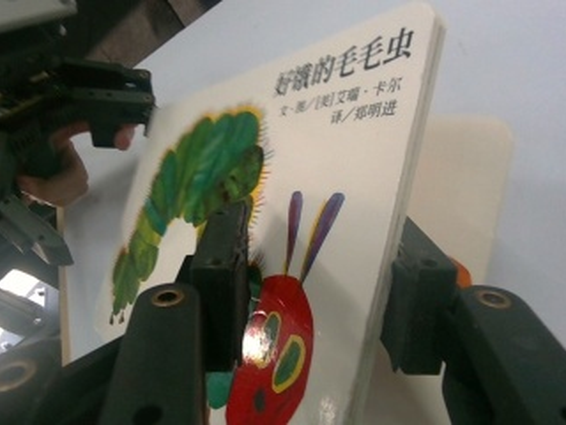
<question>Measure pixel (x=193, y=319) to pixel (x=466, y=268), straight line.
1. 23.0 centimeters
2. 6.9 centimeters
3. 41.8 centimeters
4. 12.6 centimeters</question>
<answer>4.</answer>
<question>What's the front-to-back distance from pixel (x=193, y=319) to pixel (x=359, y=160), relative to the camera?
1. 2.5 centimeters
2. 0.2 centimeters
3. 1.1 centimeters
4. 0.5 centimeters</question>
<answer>1.</answer>
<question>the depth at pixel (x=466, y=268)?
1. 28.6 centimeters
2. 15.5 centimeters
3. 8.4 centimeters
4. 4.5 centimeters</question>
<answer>2.</answer>
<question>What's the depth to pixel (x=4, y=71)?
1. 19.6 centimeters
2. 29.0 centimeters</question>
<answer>1.</answer>
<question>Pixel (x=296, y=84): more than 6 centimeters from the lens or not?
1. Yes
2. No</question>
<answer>1.</answer>
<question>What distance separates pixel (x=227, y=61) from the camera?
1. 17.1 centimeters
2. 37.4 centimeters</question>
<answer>2.</answer>
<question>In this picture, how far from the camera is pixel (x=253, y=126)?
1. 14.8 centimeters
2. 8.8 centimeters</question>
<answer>1.</answer>
